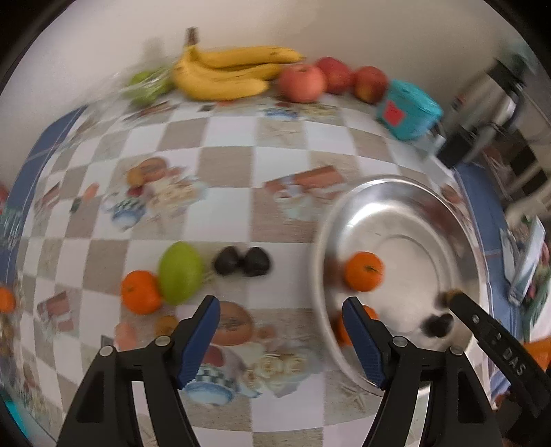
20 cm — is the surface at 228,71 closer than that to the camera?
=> Nope
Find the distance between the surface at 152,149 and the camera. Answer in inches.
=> Roughly 8.9 in
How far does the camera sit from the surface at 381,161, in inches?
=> Roughly 10.0 in
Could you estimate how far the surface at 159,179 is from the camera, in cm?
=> Roughly 21.3 cm
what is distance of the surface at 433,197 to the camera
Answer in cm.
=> Roughly 20.6 cm
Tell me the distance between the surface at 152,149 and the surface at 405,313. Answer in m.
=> Roughly 0.365 m
